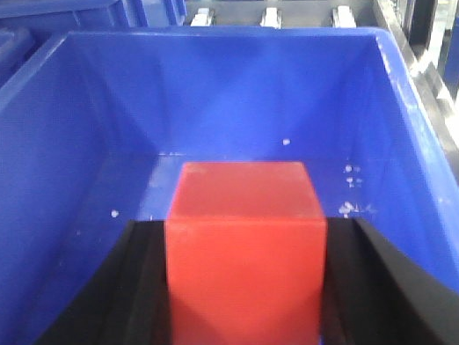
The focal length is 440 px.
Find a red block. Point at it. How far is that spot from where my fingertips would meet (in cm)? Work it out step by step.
Where the fingertips would meet: pixel (242, 239), depth ~ 12.0 cm
Red block: pixel (246, 254), depth ~ 9.7 cm
Ahead = object depth - fingertip depth = 9.7 - 12.0 = -2.3 cm
Right of the fingertips ~ 0.1 cm
Down from the fingertips ~ -0.2 cm
Straight-line distance = sqrt(ahead**2 + right**2 + down**2) = sqrt((-2.3)**2 + 0.1**2 + (-0.2)**2) = 2.3 cm
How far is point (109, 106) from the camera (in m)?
0.509
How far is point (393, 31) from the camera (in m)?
0.797
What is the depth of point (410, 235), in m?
0.300
